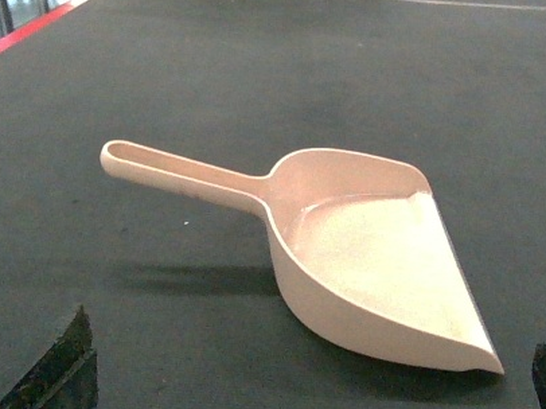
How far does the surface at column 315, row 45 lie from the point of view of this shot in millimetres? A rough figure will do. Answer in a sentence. I'd say 1016 millimeters.
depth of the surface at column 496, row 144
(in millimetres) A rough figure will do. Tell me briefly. Roughly 664 millimeters.
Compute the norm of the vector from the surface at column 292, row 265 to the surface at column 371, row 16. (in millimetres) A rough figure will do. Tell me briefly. Approximately 1043 millimeters.
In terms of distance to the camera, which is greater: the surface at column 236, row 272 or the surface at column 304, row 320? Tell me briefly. Probably the surface at column 236, row 272.
